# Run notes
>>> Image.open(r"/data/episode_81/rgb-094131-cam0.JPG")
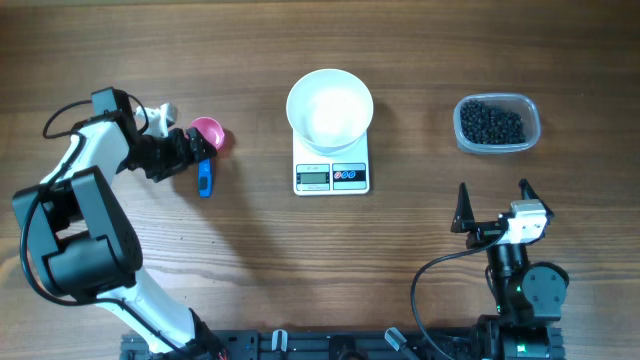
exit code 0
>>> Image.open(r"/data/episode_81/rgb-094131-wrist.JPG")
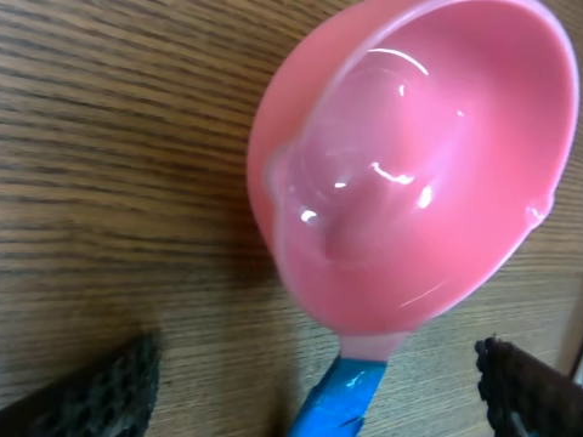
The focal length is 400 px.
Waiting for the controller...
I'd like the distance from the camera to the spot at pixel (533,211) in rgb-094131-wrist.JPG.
91 millimeters
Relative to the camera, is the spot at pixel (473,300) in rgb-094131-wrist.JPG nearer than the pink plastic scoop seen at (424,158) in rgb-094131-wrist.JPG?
no
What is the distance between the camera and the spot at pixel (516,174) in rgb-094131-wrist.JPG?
93 millimeters
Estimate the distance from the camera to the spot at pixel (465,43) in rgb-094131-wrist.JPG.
82 millimeters
